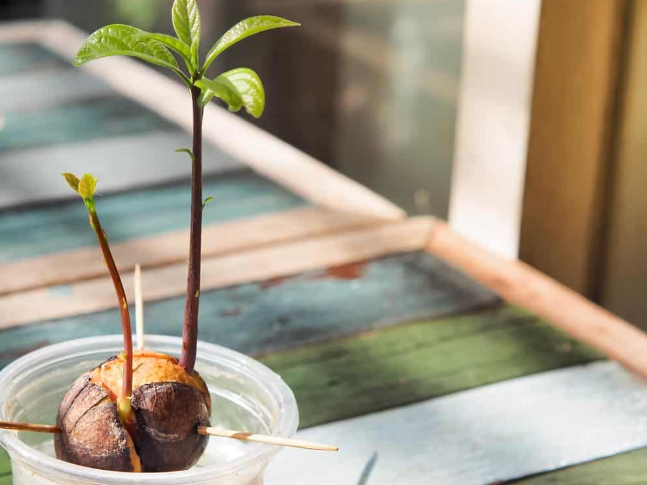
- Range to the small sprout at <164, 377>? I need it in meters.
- ~0.431 m
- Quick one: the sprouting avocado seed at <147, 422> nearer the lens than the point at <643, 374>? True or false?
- True
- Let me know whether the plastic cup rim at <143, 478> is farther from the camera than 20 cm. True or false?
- True
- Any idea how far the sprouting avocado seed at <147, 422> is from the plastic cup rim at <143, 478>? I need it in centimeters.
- ~2.0 cm
